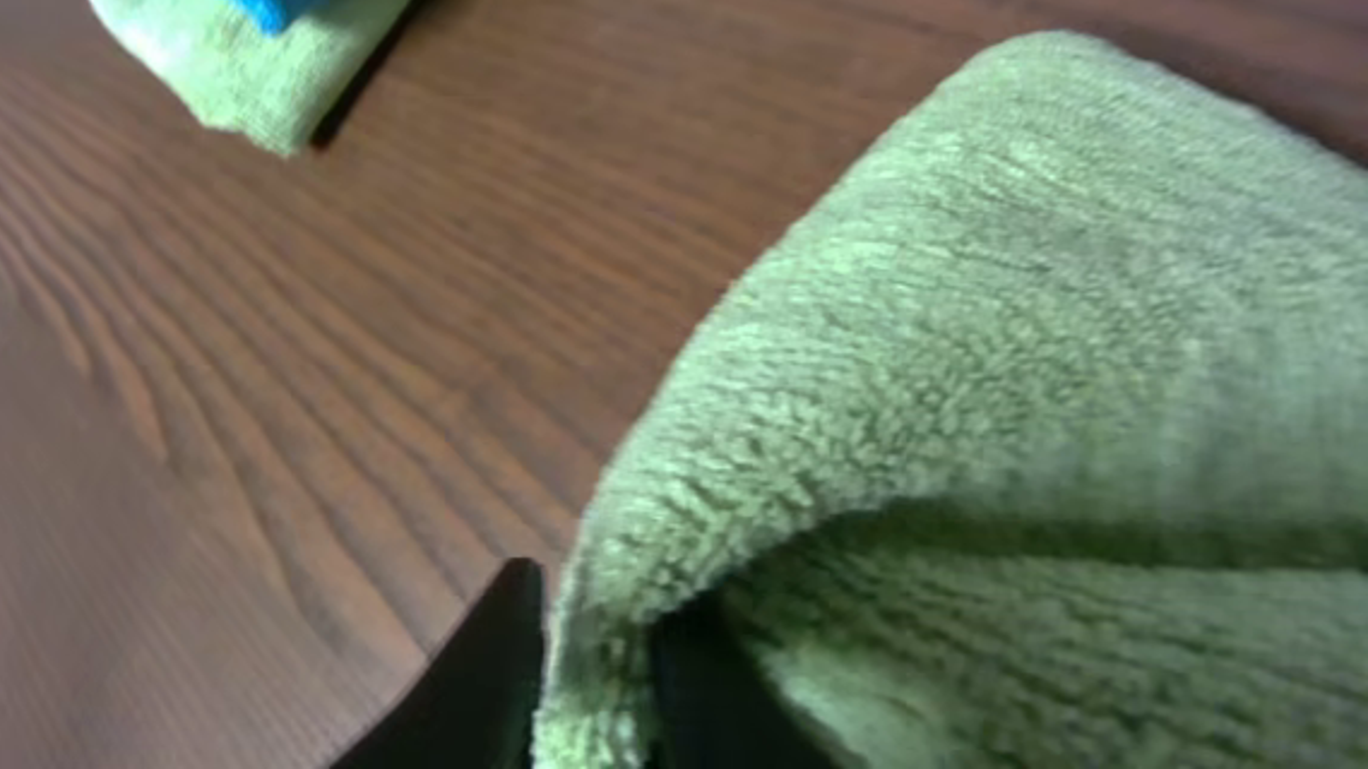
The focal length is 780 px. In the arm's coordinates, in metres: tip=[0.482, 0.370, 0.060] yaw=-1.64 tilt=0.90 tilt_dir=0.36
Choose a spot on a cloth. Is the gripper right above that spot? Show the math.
Cloth: pixel (991, 455)
Where the gripper would land: (748, 624)
Offset right in the image ≈ 0.047 m
Offset up in the image ≈ 0.021 m
Image right, in the arm's axes = (cos(yaw), sin(yaw)) = (cos(-1.64), sin(-1.64)) = (-0.069, -0.998)
Image up, in the arm's axes = (-sin(yaw), cos(yaw)) = (0.998, -0.069)
Move = offset right * image right + offset up * image up = 0.047 * (-0.069, -0.998) + 0.021 * (0.998, -0.069) = (0.018, -0.048) m
Target = tip + move = (0.482, 0.370) + (0.018, -0.048) = (0.500, 0.322) m
Length of the move = sqrt(0.018^2 + (-0.048)^2) = 0.051 m
Lined up (within 0.02 m)? 0.051 >= 0.02, so no
